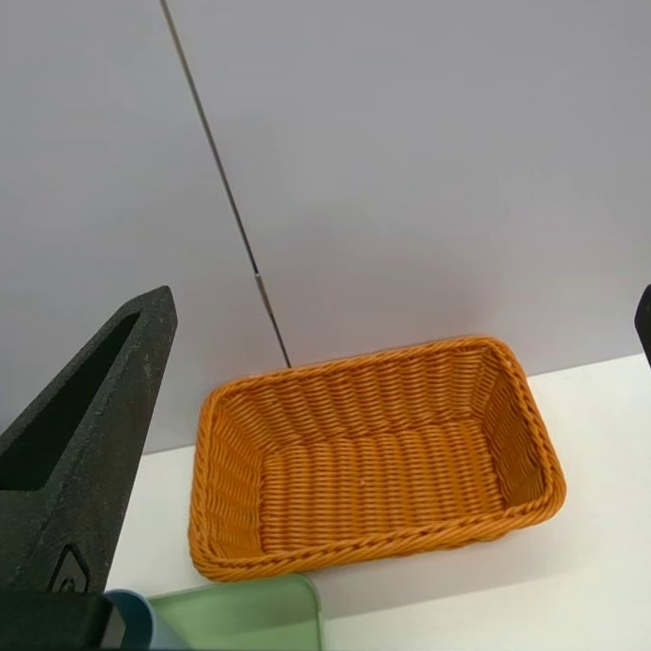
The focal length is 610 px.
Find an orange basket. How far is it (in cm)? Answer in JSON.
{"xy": [377, 452], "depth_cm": 60.9}
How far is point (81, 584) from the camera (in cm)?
7.7
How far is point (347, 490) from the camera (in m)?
0.583
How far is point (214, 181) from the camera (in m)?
0.444
